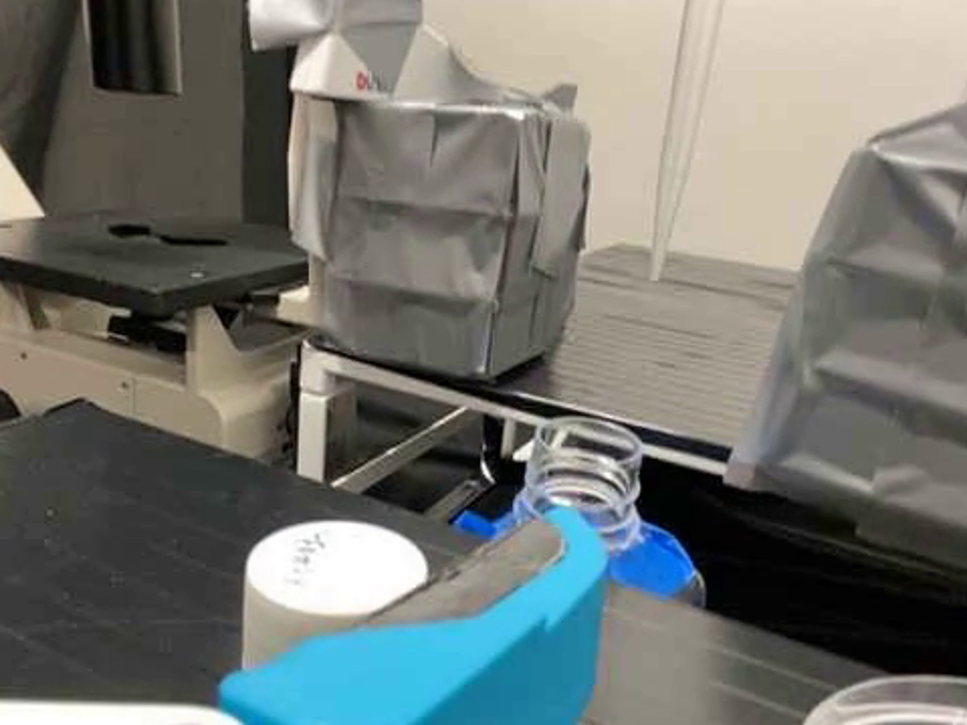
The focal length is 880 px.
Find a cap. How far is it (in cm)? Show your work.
Position in the image: (334, 574)
Edge pixels: (243, 606), (411, 541)
Size in pixels = sqrt((411 - 243)**2 + (606 - 541)**2) = 180 px
Real size ~ 3.8 cm
Depth = focal length * real size / size in pixels = 880 * 3.8 / 180 = 18.6 cm
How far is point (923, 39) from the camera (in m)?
0.684
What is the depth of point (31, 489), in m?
0.261
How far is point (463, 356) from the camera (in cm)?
37.9
